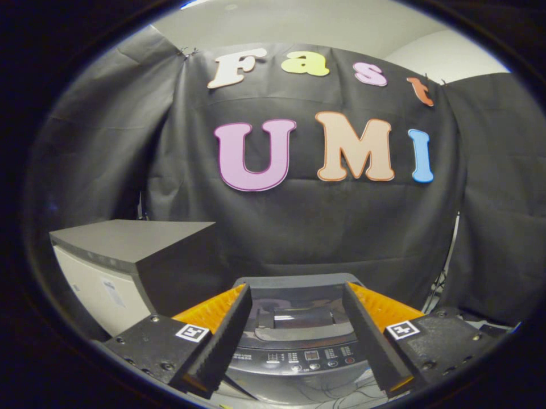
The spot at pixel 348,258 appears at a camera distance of 66.8 cm.
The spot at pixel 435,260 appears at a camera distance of 65.9 cm.
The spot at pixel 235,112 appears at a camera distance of 62.3 cm.
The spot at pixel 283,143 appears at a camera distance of 62.9 cm.
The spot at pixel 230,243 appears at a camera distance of 68.4 cm.
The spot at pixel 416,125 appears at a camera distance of 60.3 cm.
